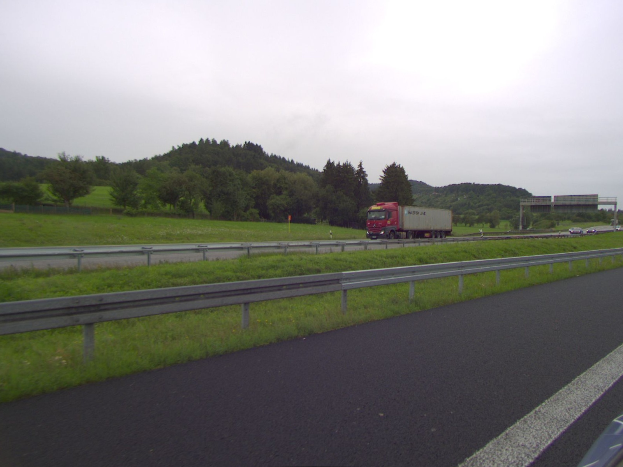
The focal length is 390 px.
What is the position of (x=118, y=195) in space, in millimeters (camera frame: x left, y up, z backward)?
(27189, 5200, -54922)

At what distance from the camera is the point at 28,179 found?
43.3 meters

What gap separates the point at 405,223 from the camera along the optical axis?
4129 centimetres

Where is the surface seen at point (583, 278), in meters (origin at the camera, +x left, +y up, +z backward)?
(-8.67, -1.37, -12.22)

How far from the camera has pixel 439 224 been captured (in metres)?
46.9

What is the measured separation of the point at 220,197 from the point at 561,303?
6592 cm

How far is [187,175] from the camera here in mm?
66355

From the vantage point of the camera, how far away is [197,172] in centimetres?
6853

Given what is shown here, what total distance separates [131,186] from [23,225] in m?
28.0

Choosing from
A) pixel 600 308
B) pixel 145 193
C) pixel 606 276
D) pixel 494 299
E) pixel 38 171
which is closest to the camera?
pixel 600 308

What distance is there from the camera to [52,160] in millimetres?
48080

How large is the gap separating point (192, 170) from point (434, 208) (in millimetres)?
42903

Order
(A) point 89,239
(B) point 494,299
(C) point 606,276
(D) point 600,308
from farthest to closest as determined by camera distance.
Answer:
(A) point 89,239
(C) point 606,276
(B) point 494,299
(D) point 600,308

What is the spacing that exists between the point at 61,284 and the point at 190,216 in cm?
5792

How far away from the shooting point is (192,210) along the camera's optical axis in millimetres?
65012

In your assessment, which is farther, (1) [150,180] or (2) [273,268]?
(1) [150,180]

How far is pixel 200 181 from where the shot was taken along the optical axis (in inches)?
2626

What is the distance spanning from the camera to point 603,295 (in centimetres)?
883

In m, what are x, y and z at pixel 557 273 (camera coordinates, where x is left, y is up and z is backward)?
(-8.19, -1.26, -12.76)

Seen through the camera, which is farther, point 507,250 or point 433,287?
point 507,250

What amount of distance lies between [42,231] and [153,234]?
786 cm

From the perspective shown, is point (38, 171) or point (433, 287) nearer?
point (433, 287)

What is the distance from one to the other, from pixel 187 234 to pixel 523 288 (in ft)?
100
